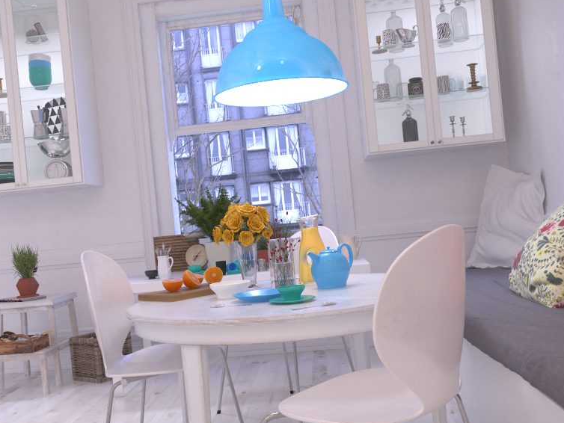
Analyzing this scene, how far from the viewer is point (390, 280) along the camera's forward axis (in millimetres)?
1370

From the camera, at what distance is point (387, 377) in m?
1.78

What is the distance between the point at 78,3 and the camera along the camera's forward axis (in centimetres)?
442

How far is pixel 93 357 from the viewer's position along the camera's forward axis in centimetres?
403

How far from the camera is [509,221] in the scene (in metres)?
3.93

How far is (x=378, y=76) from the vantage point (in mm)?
4083

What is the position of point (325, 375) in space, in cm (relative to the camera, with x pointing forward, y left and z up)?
(370, -24, -92)

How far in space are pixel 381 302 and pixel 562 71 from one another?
251 centimetres

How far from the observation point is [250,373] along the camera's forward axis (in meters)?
3.91

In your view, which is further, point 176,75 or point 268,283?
point 176,75

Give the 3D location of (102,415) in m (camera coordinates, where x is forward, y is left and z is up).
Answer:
(3.27, 0.89, -1.02)

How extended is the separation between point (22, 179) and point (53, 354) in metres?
1.13

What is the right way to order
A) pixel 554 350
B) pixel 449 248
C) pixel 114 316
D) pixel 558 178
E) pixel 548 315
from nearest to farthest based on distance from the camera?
1. pixel 449 248
2. pixel 554 350
3. pixel 548 315
4. pixel 114 316
5. pixel 558 178

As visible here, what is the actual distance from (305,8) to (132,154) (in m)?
1.55

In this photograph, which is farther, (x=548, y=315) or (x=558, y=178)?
(x=558, y=178)

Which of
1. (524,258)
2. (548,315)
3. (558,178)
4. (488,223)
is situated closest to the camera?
(548,315)

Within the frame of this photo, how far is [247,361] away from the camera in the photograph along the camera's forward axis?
168 inches

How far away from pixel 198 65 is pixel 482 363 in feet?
10.2

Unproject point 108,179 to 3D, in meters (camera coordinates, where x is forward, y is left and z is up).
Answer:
(4.58, 1.21, 0.22)

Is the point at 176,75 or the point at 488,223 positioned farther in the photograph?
the point at 176,75

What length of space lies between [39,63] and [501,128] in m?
2.91

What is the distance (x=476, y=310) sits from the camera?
98.9 inches

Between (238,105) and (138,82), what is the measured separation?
1849mm
